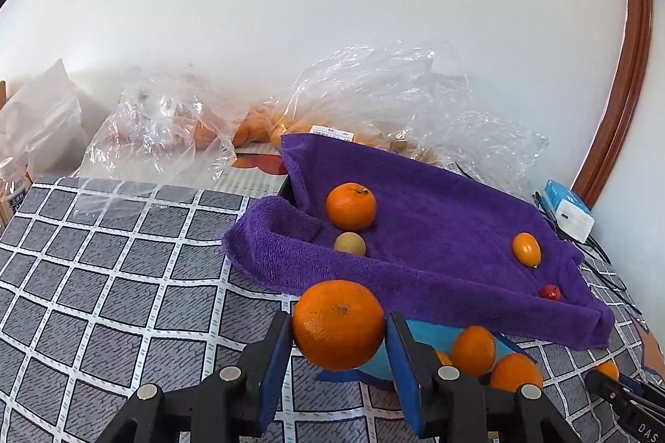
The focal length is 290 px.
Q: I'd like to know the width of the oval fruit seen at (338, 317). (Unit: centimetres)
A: 3.7 centimetres.
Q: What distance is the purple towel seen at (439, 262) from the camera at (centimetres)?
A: 23.9 centimetres.
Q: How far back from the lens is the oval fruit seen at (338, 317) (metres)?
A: 0.106 metres.
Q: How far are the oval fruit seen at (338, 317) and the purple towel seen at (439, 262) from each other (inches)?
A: 6.3 inches.
